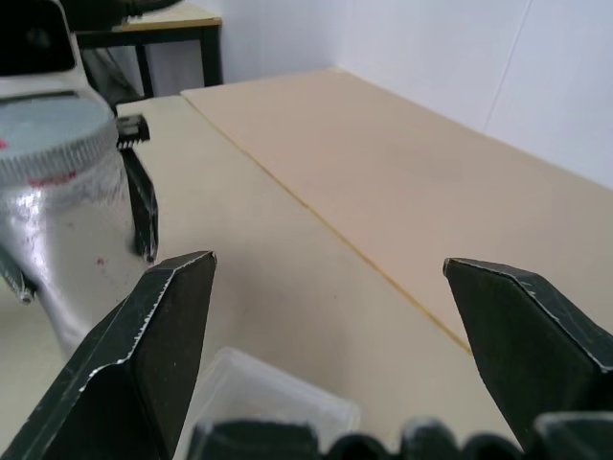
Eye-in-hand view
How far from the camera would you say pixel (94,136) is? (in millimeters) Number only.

117

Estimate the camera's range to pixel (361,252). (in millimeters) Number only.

382

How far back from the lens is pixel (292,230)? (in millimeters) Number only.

405

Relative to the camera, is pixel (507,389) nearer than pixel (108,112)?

yep

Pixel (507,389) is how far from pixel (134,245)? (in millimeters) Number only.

126

